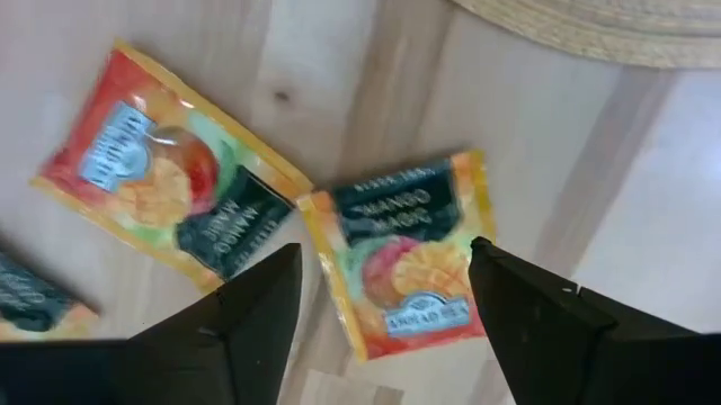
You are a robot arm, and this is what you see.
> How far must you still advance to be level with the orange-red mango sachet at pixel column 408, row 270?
1.0 inches along the approach axis.
